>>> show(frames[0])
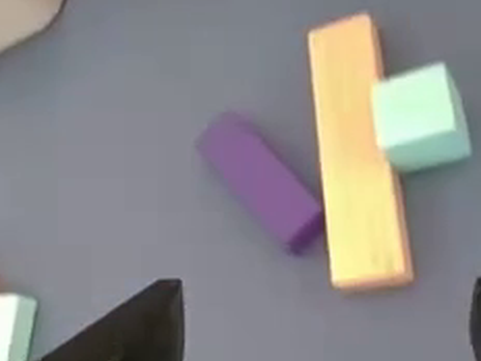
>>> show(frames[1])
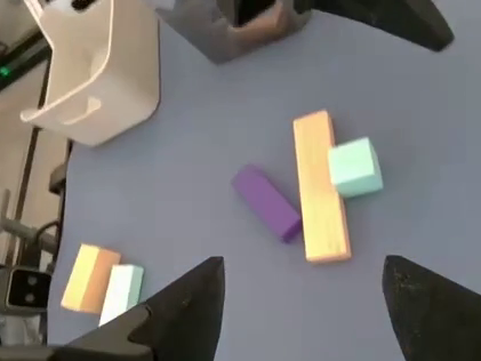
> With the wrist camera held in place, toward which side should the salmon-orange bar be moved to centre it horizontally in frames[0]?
left
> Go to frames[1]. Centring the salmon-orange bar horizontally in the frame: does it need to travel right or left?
left
